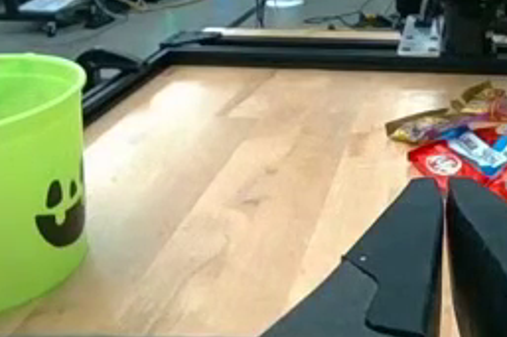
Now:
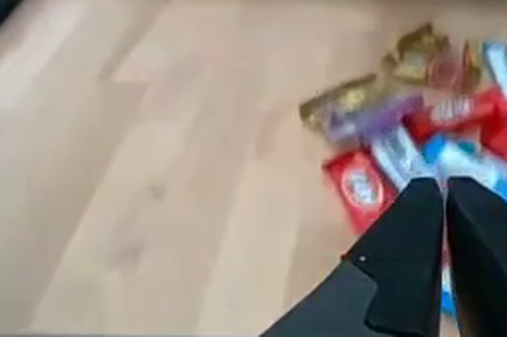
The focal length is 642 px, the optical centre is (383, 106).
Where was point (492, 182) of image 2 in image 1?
out of view
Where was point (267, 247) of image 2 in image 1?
[364, 200]
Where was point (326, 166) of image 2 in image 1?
[411, 153]
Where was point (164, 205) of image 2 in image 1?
[277, 178]
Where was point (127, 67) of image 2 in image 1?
[240, 109]
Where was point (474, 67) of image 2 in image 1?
out of view
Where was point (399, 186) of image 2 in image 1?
[473, 161]
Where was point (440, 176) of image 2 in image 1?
out of view
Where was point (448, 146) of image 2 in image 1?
out of view
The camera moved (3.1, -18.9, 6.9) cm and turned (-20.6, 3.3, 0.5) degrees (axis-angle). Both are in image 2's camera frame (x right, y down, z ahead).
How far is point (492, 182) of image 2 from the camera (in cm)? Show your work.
Same point in image 1: out of view, so can't triangulate
Depth ~ 41.4 cm
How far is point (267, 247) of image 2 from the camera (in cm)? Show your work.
Same point in image 1: (364, 200)
Lens distortion: small
Corrected for the turn = (364, 200) rotated by (20.6, -3.3, -0.5) degrees = (326, -33)
Parallax in y = -33 - 247 = -280 px
Pixels from centre = -33 - 106 = -139 px
Depth = (focal length * move down - pixels from centre * move ahead) / parallax = (642 * (-18.9) - (-139) * 6.9) / (-280) = (-12133.8 - (-959.1)) / (-280) = -11174.7 / (-280) = 39.9 cm
